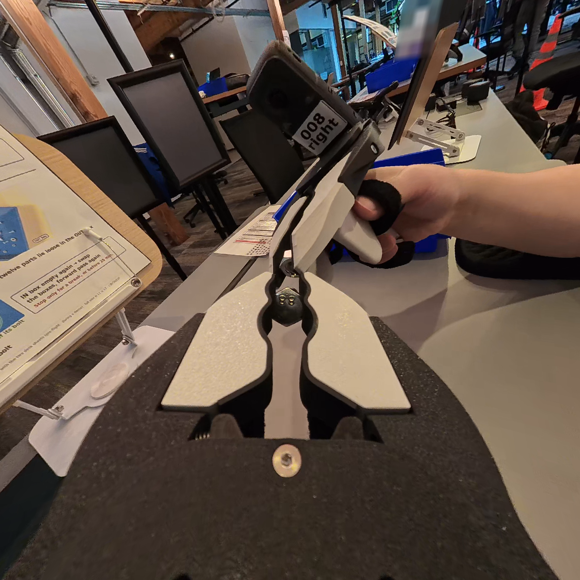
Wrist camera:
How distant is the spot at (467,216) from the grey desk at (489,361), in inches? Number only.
5.9

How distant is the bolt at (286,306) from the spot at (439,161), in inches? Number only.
20.8

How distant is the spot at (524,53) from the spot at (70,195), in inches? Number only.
129.6

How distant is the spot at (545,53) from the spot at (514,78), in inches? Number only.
77.9

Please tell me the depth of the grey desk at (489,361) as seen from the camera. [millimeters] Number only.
252

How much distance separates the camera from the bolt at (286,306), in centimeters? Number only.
11.2

